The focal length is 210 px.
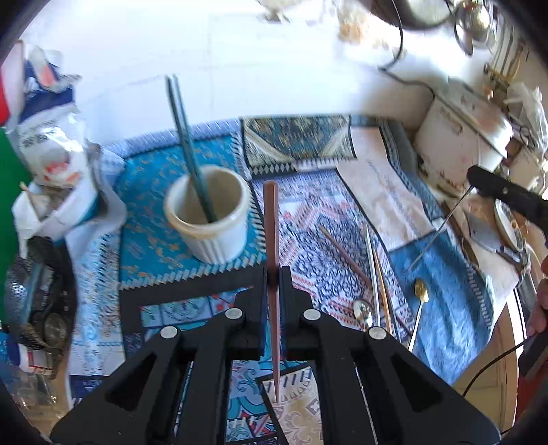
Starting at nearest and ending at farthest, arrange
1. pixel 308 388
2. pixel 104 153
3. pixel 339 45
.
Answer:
pixel 308 388 → pixel 104 153 → pixel 339 45

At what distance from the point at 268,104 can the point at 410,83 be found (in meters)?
0.366

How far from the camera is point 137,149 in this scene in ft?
1.032

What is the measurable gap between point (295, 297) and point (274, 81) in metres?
0.356

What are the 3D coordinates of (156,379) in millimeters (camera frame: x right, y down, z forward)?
(-36, 48, 42)

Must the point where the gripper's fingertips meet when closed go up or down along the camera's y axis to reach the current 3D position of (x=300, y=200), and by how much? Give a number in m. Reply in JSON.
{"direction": "up", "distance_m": 0.068}

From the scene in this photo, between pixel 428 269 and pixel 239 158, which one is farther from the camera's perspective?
pixel 239 158

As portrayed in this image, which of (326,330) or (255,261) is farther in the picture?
(255,261)

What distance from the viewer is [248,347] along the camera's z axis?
6.5 centimetres

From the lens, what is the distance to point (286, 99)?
34.8 centimetres

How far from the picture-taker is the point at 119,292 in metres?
0.220

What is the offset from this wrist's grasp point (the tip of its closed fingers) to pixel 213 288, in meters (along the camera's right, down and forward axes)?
(-0.076, 0.050, 0.116)

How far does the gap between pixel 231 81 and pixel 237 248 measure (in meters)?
0.269

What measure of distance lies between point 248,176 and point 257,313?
0.303 meters

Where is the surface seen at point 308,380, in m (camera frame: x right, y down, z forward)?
(0.040, 0.186, 0.192)

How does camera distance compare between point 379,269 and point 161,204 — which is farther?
point 161,204

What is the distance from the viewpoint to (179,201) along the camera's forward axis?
215mm

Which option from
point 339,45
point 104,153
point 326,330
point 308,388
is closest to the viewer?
point 326,330

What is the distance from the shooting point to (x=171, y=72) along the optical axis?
238 millimetres

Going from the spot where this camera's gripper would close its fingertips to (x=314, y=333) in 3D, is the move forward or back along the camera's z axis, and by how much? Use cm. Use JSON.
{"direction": "back", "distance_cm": 6.0}

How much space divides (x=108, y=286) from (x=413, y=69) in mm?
733

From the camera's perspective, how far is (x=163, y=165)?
13.58 inches

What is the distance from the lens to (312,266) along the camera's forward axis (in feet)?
0.910

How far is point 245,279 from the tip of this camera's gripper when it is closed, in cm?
13.9

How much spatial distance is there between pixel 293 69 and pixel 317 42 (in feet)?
0.226

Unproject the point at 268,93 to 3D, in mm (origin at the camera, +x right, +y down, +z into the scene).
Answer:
(-10, -228, 328)

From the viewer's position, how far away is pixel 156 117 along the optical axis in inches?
11.52
